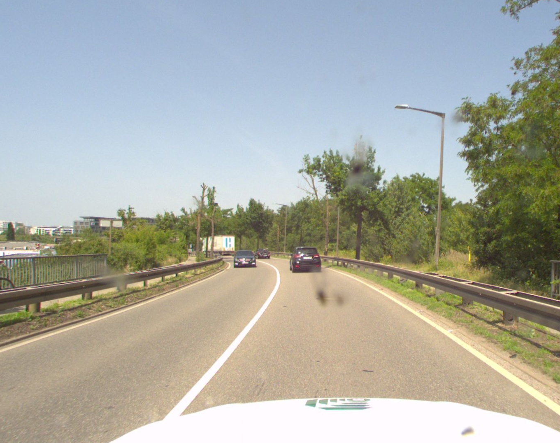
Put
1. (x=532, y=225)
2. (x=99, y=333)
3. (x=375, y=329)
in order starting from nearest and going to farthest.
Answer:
(x=375, y=329)
(x=99, y=333)
(x=532, y=225)

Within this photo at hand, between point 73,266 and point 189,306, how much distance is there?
6.79 meters

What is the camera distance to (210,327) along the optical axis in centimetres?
800

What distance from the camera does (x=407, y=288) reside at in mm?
12105

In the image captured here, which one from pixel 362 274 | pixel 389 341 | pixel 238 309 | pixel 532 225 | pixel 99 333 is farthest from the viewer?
pixel 362 274

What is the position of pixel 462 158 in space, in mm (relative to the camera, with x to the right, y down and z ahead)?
(5627, -1914, 11720)

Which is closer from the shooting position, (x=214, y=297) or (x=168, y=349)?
(x=168, y=349)

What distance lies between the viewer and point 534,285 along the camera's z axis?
450 inches

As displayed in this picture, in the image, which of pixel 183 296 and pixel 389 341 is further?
pixel 183 296

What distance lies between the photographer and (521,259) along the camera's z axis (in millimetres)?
12651

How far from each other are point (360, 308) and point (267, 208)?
212ft

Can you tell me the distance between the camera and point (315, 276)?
20.2 metres

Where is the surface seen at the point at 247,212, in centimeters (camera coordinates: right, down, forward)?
(-543, -154, 7530)

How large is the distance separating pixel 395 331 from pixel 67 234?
1595 centimetres

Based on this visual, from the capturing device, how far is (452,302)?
8748mm

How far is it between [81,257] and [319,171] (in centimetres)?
1508

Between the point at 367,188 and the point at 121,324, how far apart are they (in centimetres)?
1772

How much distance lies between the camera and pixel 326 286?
49.4 ft

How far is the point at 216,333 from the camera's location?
7345 millimetres

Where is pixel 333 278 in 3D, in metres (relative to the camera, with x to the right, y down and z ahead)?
(2.63, 2.69, 18.55)

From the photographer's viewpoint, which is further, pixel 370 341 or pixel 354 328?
pixel 354 328

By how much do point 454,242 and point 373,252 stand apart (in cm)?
1116

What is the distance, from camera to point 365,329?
273 inches
